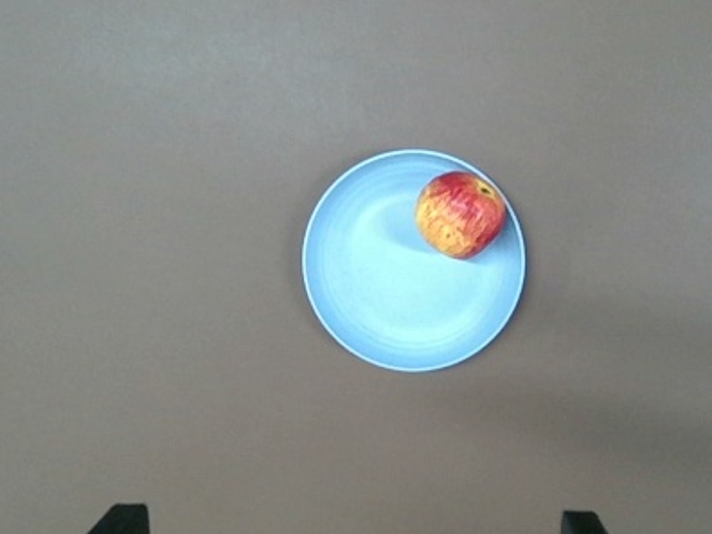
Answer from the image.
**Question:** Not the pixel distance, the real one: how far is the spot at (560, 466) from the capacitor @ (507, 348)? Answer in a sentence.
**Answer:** I don't see any capacitor in this image.

**Question:** how far between the spot at (220, 36) and the spot at (83, 97)
Answer in a sentence.
**Answer:** The spot at (83, 97) lies at a distance from the spot at (220, 36) of about 14.5 centimetres.

**Question:** Find a blue plate. Give the pixel, then the depth in centimetres.
**Answer:** (378, 301), 65.0 centimetres

